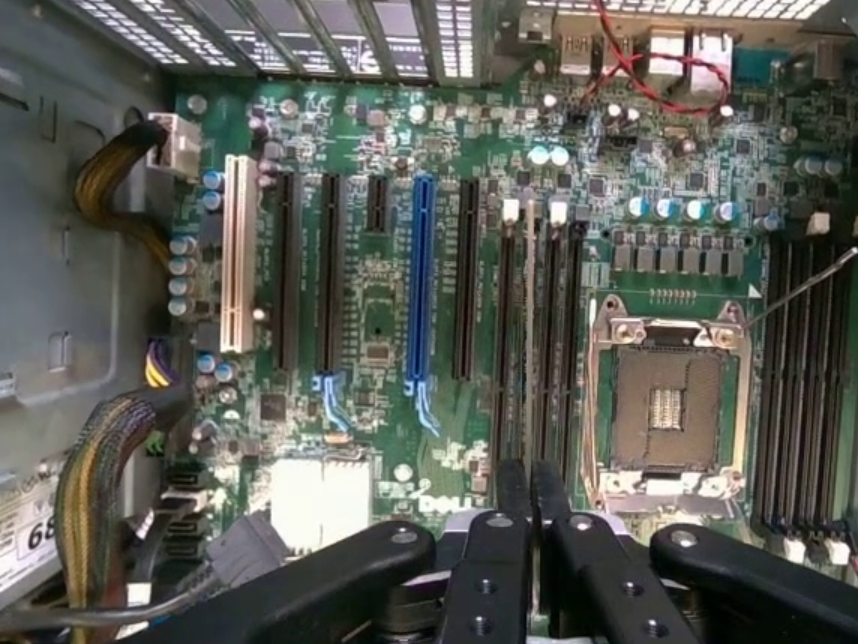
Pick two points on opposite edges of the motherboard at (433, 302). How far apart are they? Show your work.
Real size ≈ 27.1 cm
Opposite edges: (171, 312), (770, 290)
Size in the image = √((770 − 171)² + (312 − 290)²) = 599 px
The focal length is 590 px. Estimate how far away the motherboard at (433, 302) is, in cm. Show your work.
Depth = focal length × real size ÷ size in the image = 590 × 27.1 ÷ 599 = 26.7 cm
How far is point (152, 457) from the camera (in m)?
0.24
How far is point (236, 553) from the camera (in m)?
0.21
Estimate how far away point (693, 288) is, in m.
0.27
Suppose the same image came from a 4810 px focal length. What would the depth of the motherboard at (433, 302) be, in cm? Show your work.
Depth = focal length × real size ÷ size in the image = 4810 × 27.1 ÷ 599 = 217.6 cm
